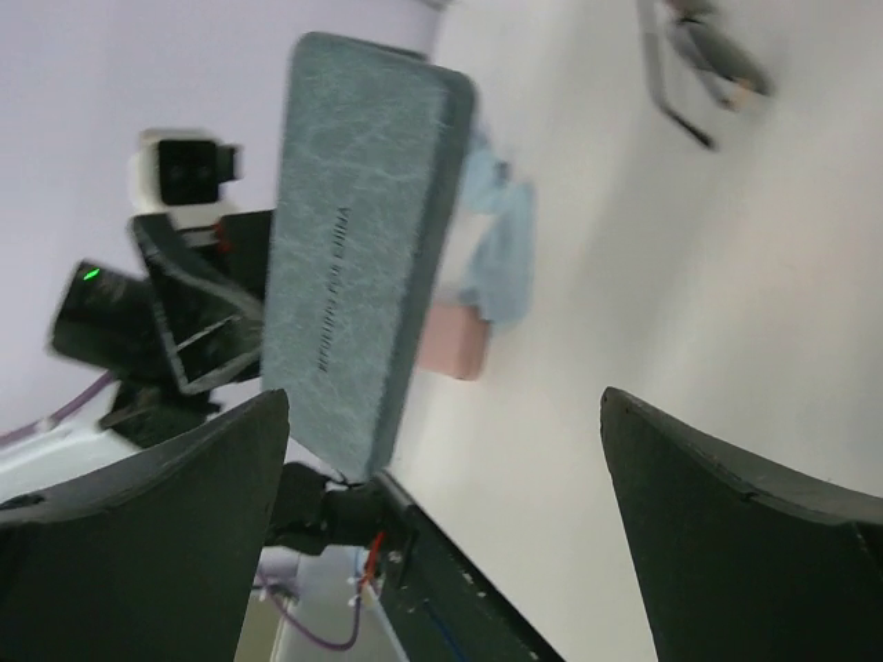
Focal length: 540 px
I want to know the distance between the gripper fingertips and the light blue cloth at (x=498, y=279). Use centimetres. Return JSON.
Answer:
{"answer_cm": 37.7}
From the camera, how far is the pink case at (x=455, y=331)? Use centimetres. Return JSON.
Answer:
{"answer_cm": 52.5}
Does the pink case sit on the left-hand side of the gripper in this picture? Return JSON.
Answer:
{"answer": false}
